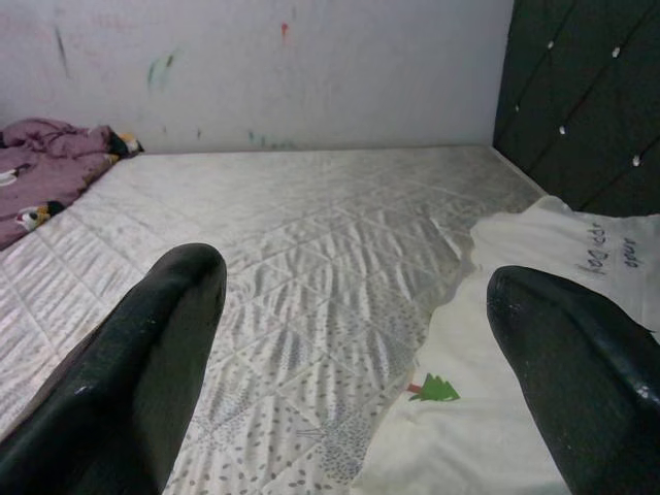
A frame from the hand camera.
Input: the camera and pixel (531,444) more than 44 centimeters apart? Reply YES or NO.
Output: NO
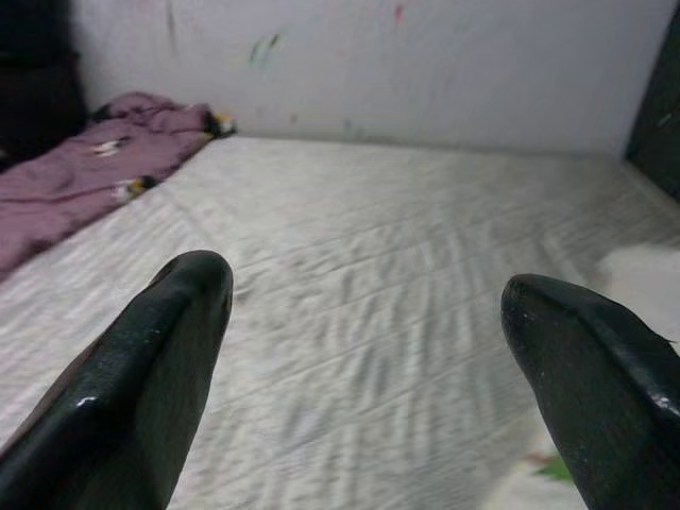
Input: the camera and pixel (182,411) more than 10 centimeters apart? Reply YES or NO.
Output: NO
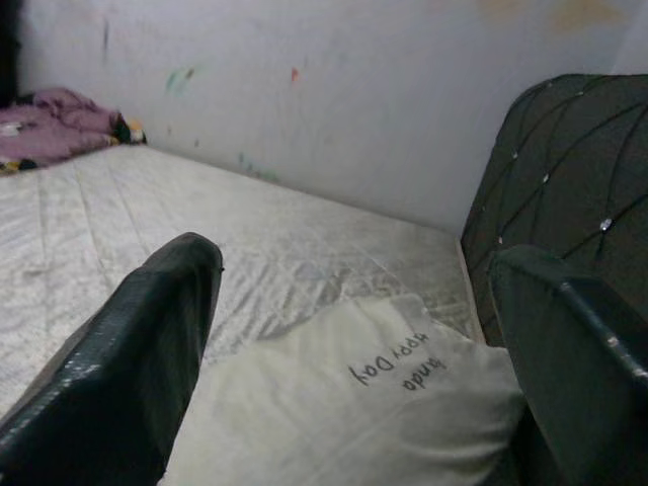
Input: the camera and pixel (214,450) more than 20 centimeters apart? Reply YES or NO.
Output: YES
